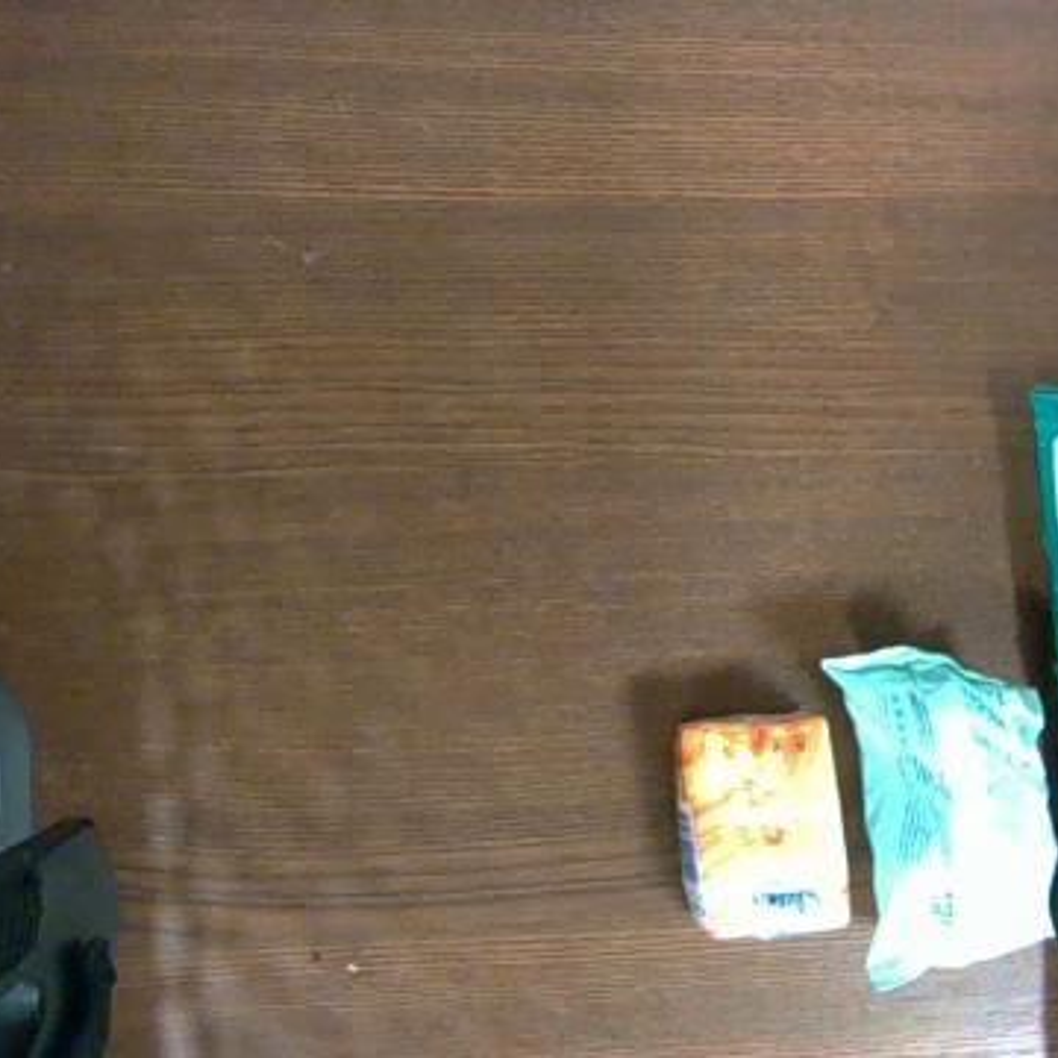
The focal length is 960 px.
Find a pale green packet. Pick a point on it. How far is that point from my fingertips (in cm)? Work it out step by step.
Where the fingertips would meet: at (581, 868), depth: about 9.5 cm
Pale green packet: at (956, 792), depth: about 32.0 cm
Forward = object depth - fingertip depth = 32.0 - 9.5 = 22.5 cm
Right of the fingertips: about 12.4 cm
Down from the fingertips: about 5.4 cm
Straight-line distance = sqrt(forward^2 + right^2 + down^2) = sqrt(22.5^2 + 12.4^2 + 5.4^2) = 26.3 cm
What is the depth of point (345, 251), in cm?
36.8
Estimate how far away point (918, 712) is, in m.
0.33
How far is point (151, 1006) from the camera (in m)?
0.34
